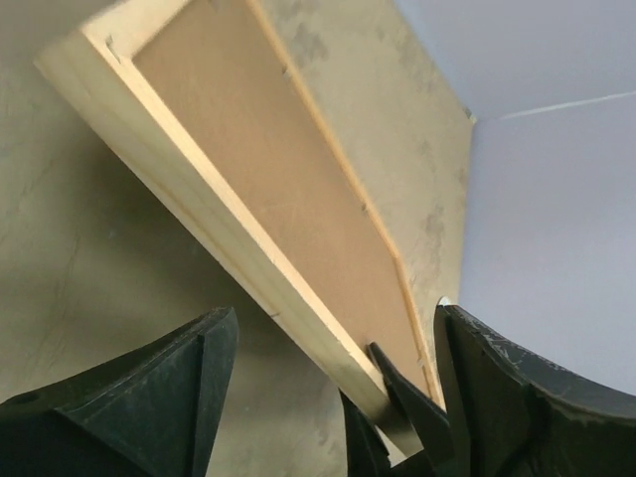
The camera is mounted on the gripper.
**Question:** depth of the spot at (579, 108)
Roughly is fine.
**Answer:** 0.85 meters

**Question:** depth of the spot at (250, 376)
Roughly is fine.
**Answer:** 0.43 meters

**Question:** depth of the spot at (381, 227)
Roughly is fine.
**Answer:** 0.61 meters

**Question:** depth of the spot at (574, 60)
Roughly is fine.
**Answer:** 0.74 meters

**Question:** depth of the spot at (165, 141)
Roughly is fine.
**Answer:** 0.16 meters

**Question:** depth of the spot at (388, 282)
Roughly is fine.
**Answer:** 0.53 meters

